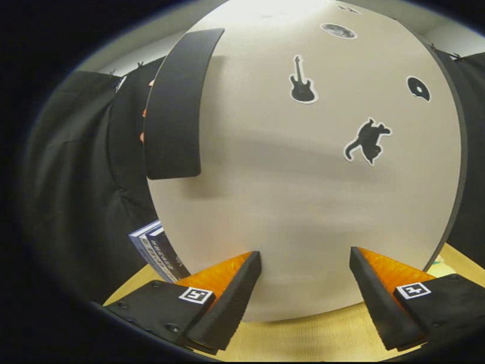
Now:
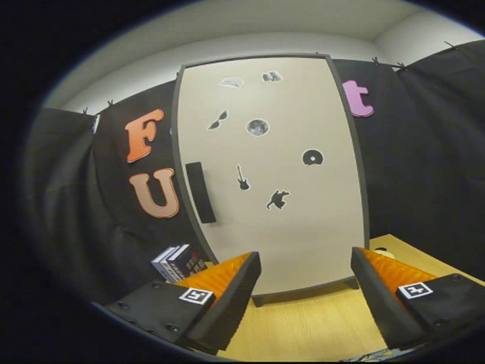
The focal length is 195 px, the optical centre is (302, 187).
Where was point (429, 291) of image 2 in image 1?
on the gripper
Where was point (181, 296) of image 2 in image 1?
on the gripper
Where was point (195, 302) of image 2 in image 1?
on the gripper
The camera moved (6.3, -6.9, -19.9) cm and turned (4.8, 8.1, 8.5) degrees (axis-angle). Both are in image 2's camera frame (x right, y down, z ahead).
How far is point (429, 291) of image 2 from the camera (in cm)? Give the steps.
Match in image 1: it moves with the camera, so can't triangulate
Estimated depth ≈ 6.8 cm
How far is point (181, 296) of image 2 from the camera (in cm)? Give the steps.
Match in image 1: it moves with the camera, so can't triangulate
Estimated depth ≈ 6.6 cm
